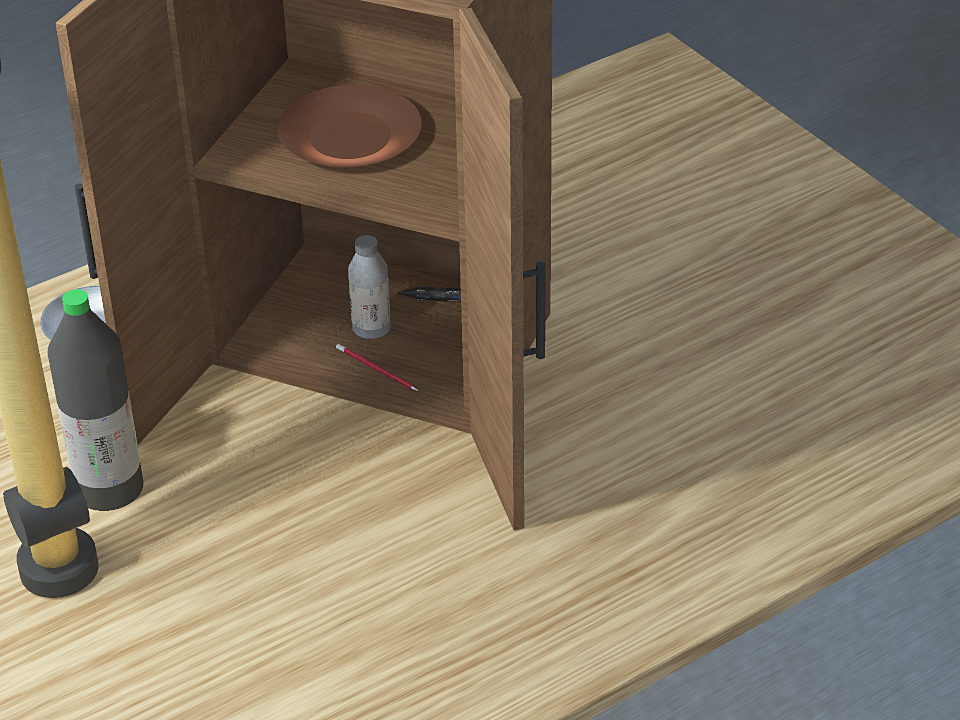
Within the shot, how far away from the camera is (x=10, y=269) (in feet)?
7.700

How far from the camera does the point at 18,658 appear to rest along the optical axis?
8.409 feet

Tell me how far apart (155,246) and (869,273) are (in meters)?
1.019

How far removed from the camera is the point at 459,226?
2626 mm

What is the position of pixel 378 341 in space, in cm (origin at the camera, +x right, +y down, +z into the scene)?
(-13.8, -2.5, 296.3)

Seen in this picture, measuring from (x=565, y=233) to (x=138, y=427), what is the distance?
714 mm

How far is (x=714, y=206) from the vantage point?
3208 millimetres

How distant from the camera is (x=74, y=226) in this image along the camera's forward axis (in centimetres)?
446.9

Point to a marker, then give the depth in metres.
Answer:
(433, 293), 3.014 metres

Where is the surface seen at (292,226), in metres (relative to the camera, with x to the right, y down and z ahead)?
(-0.264, -0.188, 3.075)

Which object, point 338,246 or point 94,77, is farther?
point 338,246

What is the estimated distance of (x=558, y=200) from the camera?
3225mm

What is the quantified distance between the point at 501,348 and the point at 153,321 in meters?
0.490

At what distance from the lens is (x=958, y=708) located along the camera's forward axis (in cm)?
347.0

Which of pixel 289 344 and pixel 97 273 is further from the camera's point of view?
pixel 289 344

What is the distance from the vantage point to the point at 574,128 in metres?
3.365

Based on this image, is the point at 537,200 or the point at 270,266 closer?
the point at 537,200

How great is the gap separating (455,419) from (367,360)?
163 mm
